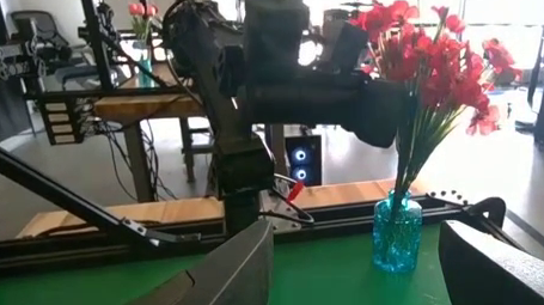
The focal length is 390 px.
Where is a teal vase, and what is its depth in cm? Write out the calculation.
Pixel: (397, 232)
Opposite edges: (372, 230), (420, 234)
Size in pixels = √((420 - 372)² + (234 - 230)²) = 48 px
True size ≈ 6.2 cm
Distance from the camera = focal length · true size / size in pixels = 390 · 6.2 / 48 = 50.4 cm
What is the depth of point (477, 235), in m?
0.092
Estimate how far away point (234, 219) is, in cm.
57.1
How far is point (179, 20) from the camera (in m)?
0.553
